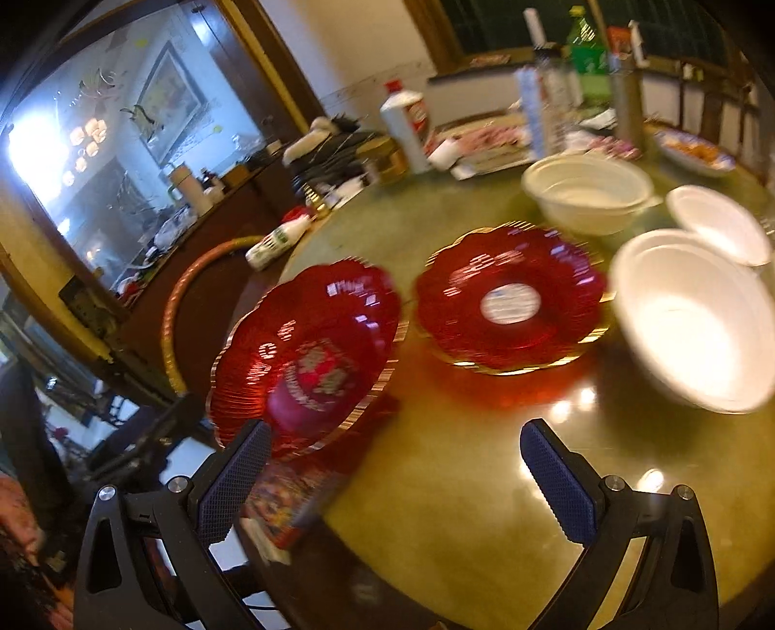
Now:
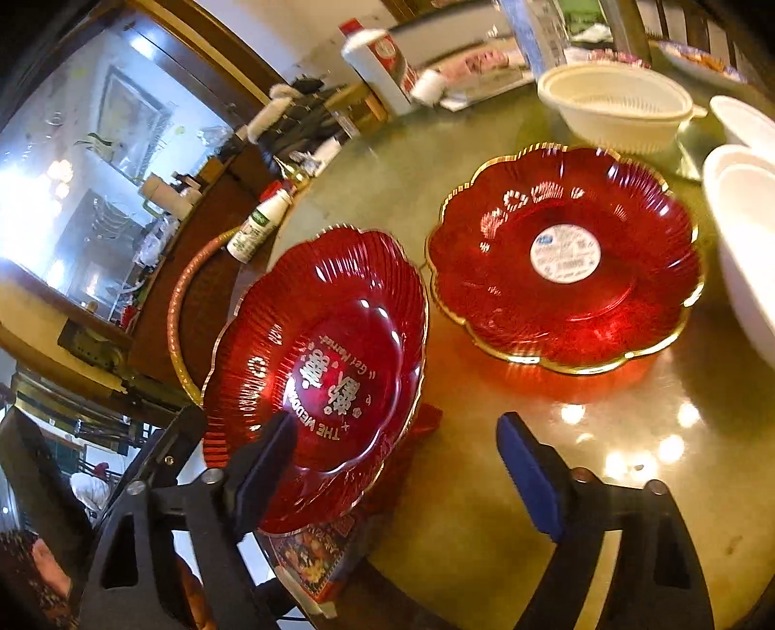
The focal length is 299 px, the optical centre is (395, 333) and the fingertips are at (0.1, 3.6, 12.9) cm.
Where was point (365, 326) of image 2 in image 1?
[357, 334]
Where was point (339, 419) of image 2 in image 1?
[326, 397]
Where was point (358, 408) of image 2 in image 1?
[342, 390]
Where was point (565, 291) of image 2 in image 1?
[505, 327]
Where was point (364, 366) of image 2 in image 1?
[352, 362]
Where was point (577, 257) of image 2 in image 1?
[520, 307]
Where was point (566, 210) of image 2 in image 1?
[519, 273]
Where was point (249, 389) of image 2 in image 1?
[256, 369]
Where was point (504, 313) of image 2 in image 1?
[458, 335]
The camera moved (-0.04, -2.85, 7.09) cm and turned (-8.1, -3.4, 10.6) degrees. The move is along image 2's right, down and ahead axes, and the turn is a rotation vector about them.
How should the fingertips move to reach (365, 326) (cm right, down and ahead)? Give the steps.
In image 1: (357, 334)
Lens distortion: small
With the camera's turn undone = (357, 334) rotated by (8.1, 3.4, -10.6) degrees = (372, 297)
Parallax in y = 297 - 326 = -29 px
Pixels from centre = 297 - 333 = -36 px
Depth = (focal length * move down - pixels from centre * move ahead) / parallax = (299 * (-2.85) - (-36) * 7.09) / (-29) = (-852.15 - (-255.24)) / (-29) = -596.91 / (-29) = 20.6 cm
Right of the camera = (x - centre x) * depth / focal length = (365 - 395) * 20.6 / 299 = -2.1 cm
Down from the camera = (y - centre y) * depth / focal length = (326 - 333) * 20.6 / 299 = -0.5 cm
Offset = (right, down, depth) - fingertips = (-2.1, -0.5, 20.6) - (0.1, 3.6, 12.9) = (-2.2, -4.1, 7.7) cm
Between the fingers? no
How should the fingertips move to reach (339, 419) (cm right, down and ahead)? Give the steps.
In image 1: (326, 397)
Lens distortion: small
With the camera's turn undone = (326, 397) rotated by (8.1, 3.4, -10.6) degrees = (354, 363)
Parallax in y = 363 - 419 = -56 px
Pixels from centre = 363 - 333 = 30 px
Depth = (focal length * move down - pixels from centre * move ahead) / parallax = (299 * (-2.85) - 30 * 7.09) / (-56) = (-852.15 - 212.7) / (-56) = -1064.85 / (-56) = 19.0 cm
Right of the camera: about -3.7 cm
Down from the camera: about 5.7 cm
Offset = (right, down, depth) - fingertips = (-3.7, 5.7, 19.0) - (0.1, 3.6, 12.9) = (-3.8, 2.1, 6.1) cm
Between the fingers? no
